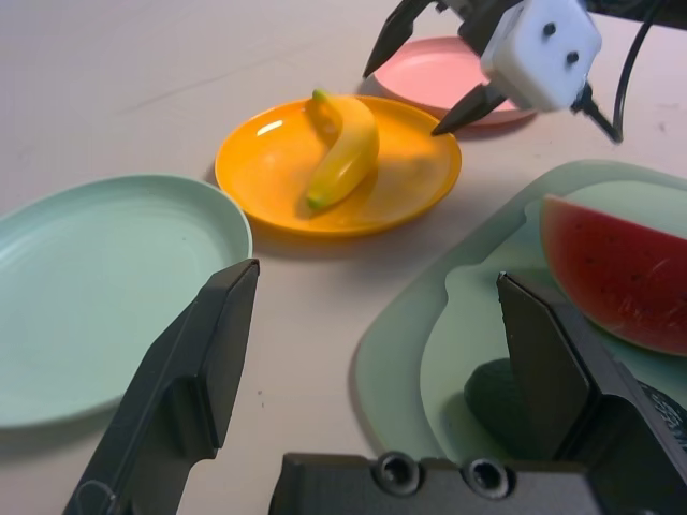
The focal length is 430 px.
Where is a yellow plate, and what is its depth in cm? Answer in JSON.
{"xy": [265, 163], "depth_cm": 38.3}
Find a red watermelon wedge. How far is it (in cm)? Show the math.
Location: (620, 268)
Endpoints: (599, 325), (633, 222)
Size in pixels = sqrt((633 - 599)^2 + (325 - 222)^2) = 108 px
Actual size: about 6.0 cm
Depth = focal length * actual size / size in pixels = 430 * 6.0 / 108 = 23.9 cm
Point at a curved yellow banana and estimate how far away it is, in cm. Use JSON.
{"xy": [349, 160], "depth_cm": 33.9}
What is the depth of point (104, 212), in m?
0.34
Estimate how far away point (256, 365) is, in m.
0.26
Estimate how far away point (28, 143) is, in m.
0.44
